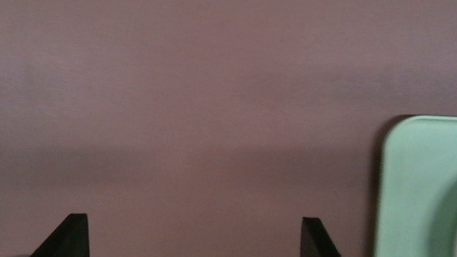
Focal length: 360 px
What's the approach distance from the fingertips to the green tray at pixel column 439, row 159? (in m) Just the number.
0.185
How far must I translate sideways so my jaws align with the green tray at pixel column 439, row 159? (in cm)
right: 22.7
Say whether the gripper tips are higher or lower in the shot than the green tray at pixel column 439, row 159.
lower
